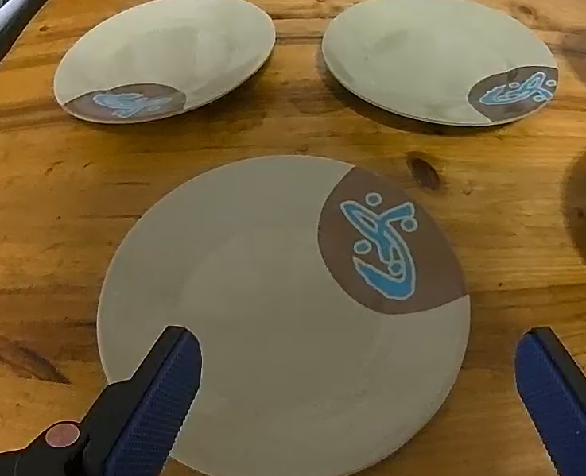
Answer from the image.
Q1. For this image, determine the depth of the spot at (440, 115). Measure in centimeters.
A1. 23.8cm

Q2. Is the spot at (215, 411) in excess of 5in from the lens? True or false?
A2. True

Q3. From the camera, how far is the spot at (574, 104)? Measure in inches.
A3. 10.5in

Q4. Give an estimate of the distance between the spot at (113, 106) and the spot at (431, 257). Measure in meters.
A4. 0.194m

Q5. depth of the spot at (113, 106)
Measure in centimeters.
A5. 26.3cm

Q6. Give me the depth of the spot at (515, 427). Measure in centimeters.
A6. 16.3cm

